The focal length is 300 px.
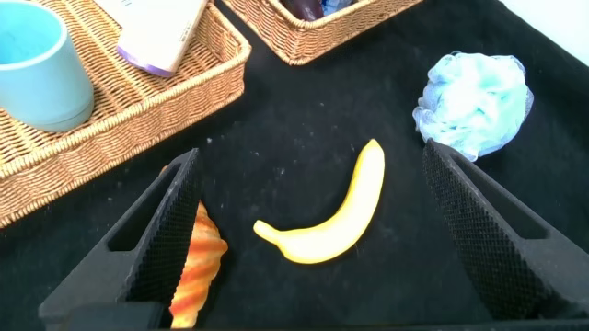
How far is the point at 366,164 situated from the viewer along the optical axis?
337 millimetres

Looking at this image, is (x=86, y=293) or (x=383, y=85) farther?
(x=383, y=85)

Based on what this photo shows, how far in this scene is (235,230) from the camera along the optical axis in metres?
0.303

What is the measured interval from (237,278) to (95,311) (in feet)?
0.782

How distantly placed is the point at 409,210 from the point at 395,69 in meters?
0.232

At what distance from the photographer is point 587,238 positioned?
38.7 centimetres

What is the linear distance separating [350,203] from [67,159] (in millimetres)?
267

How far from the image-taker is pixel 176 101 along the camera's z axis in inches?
11.79

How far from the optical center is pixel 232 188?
0.323 m

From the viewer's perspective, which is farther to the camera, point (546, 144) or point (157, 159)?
point (546, 144)

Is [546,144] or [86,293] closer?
[86,293]

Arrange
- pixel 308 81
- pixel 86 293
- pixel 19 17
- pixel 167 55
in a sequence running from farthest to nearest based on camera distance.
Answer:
pixel 308 81 → pixel 167 55 → pixel 19 17 → pixel 86 293

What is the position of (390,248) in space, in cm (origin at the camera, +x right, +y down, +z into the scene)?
(11.2, 9.3, 32.5)

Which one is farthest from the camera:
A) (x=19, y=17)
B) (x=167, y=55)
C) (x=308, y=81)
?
(x=308, y=81)

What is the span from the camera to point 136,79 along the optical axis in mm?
355

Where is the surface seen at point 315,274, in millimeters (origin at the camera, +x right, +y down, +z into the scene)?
(26, 110, 297)

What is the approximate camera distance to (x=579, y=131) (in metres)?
0.484

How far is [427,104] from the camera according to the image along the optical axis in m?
0.383

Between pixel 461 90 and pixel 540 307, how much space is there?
330mm

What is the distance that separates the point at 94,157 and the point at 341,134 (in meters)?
0.276

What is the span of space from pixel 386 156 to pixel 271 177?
0.505 feet

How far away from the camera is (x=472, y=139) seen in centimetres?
35.2

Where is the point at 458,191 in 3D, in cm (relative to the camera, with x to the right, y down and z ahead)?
(5.6, 0.9, 9.7)
